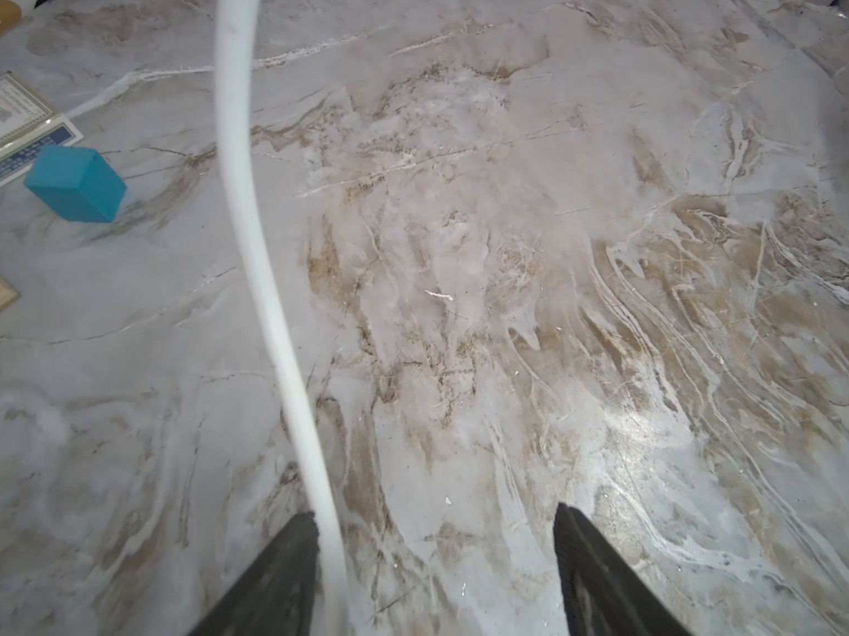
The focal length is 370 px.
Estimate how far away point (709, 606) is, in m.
0.179
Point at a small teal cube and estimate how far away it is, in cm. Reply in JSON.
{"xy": [74, 181], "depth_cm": 21.2}
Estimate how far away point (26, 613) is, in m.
0.157
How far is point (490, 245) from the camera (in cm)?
25.2
